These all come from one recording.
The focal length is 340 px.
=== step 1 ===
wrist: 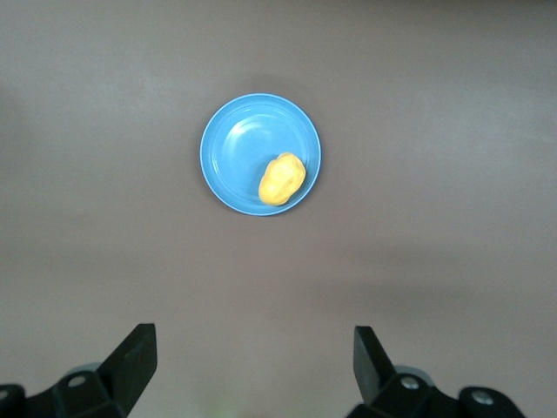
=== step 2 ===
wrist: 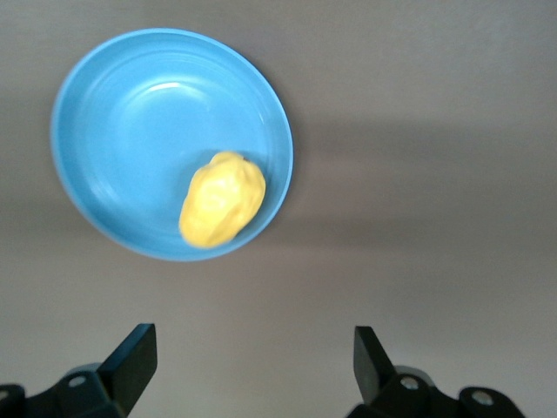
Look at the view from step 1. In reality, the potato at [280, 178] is 0.060 metres wide.
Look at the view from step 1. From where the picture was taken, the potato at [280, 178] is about 0.532 metres away.
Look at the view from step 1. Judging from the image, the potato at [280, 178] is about 0.090 metres long.
